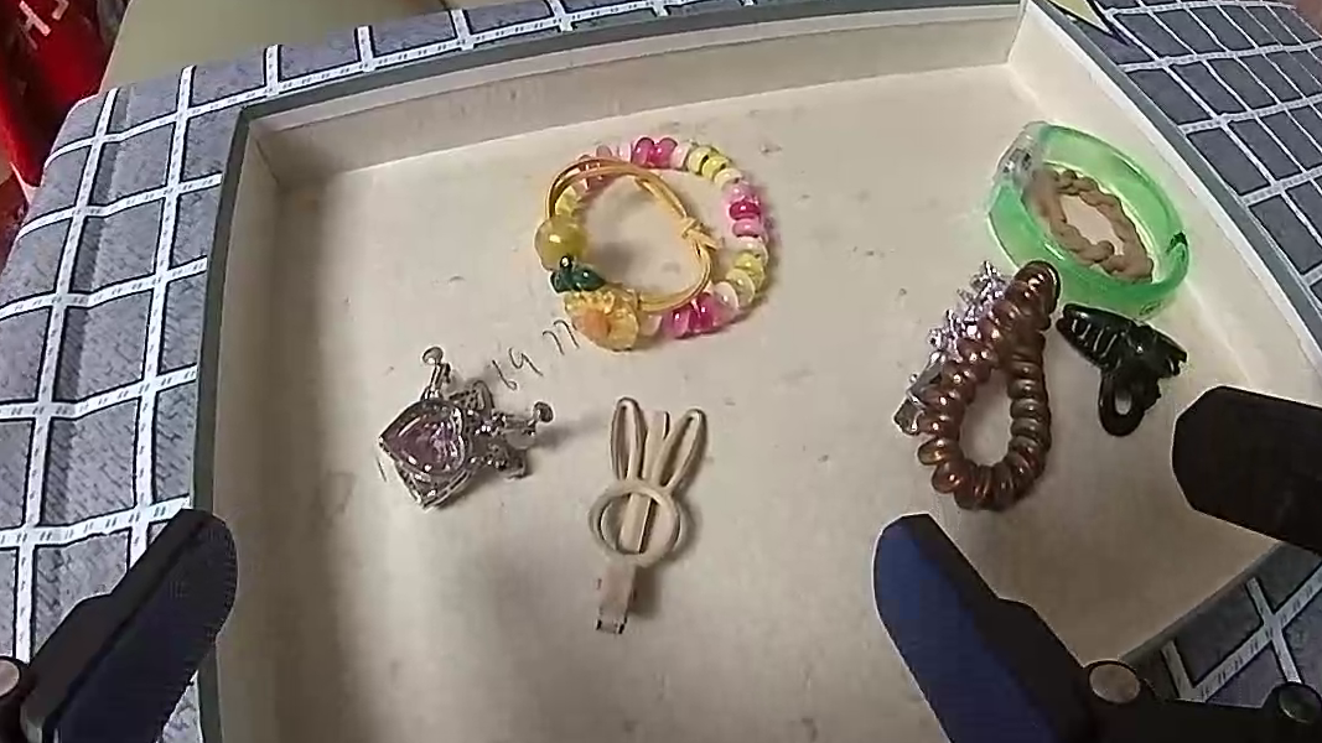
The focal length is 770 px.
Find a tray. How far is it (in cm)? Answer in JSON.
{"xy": [421, 721], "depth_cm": 13.6}
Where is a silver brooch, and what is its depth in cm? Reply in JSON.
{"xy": [450, 436], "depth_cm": 16.6}
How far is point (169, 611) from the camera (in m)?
0.084
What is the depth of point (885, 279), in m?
0.196
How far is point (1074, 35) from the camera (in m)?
0.223
